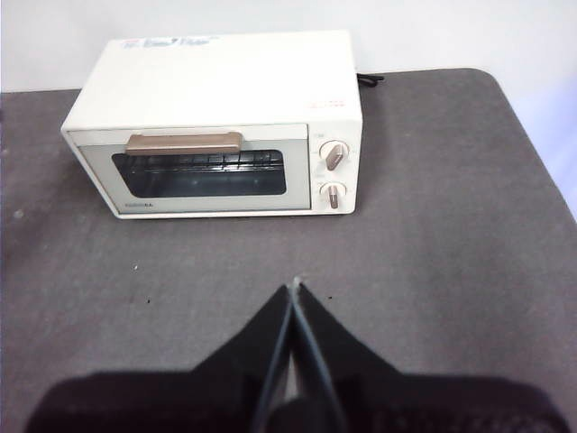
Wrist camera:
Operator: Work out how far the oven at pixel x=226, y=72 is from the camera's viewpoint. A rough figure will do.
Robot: 538 millimetres
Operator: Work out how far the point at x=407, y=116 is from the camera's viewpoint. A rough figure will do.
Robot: 789 millimetres
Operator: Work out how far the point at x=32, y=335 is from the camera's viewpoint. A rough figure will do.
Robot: 530 millimetres
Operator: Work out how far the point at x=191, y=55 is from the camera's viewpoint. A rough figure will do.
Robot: 566 millimetres
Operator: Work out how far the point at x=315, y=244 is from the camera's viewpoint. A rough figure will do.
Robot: 609 millimetres
